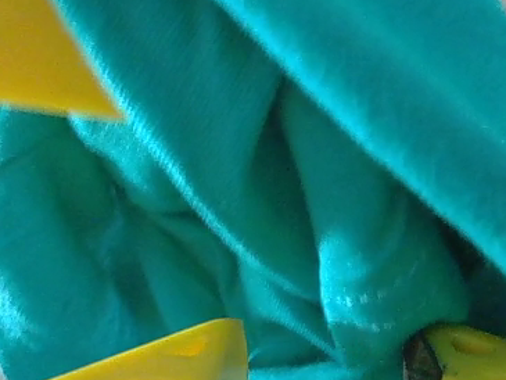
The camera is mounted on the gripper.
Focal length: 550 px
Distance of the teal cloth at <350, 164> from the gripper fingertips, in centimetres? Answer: 3.6 cm
